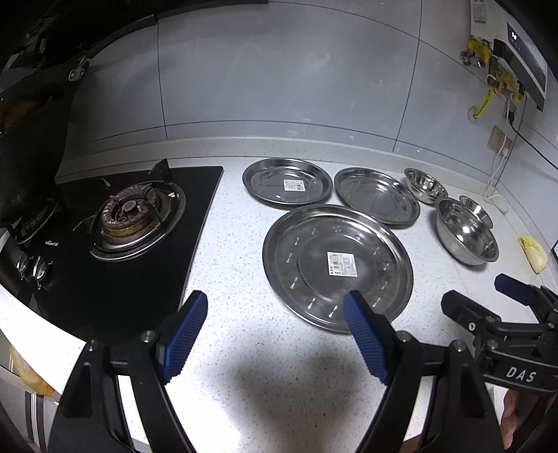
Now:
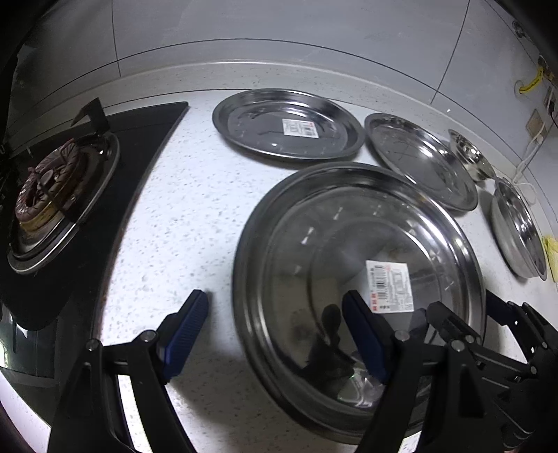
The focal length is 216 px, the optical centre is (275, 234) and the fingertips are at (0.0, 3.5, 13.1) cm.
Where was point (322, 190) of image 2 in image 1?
[304, 219]
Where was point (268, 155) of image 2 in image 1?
[275, 203]
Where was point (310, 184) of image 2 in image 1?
[297, 217]
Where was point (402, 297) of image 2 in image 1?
[349, 269]
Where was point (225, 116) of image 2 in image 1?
[249, 178]
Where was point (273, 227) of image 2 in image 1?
[279, 237]
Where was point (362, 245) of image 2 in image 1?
[326, 245]
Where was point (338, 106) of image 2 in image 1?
[318, 167]
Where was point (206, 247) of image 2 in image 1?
[247, 246]
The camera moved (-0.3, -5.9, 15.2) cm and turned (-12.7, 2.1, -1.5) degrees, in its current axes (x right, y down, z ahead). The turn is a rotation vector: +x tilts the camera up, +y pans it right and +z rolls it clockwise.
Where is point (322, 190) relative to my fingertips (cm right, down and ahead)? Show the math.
Same point in image 1: (304, 219)
Lens distortion: small
Corrected for the turn = (304, 219) rotated by (12.7, -2.1, 1.5) degrees = (298, 170)
Shift in x = 298 - 322 = -24 px
Pixels from centre = 298 - 275 = 23 px
Depth = (focal length × move right - pixels from centre × move ahead) / shift = (216 × (-0.3) - 23 × 15.2) / (-24) = (-64.8 - 349.6) / (-24) = -414.4 / (-24) = 17.3 cm
Right of the camera ≈ 3.9 cm
Down from the camera ≈ -3.7 cm
From the fingertips = (right, down, depth) - fingertips = (3.9, -3.7, 17.3) - (0.0, 3.5, 13.1) = (3.9, -7.2, 4.2) cm
Between the fingers? no
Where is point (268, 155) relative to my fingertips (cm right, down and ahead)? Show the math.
Same point in image 1: (275, 203)
Lens distortion: small
Corrected for the turn = (275, 203) rotated by (12.7, -2.1, 1.5) degrees = (268, 152)
Shift in y = 152 - 155 = -3 px, too small to triangulate
Depth by eye ≈ 18.2 cm
Right of the camera ≈ -0.6 cm
Down from the camera ≈ -7.1 cm
From the fingertips = (right, down, depth) - fingertips = (-0.6, -7.1, 18.2) - (0.0, 3.5, 13.1) = (-0.6, -10.6, 5.1) cm
Between the fingers? no
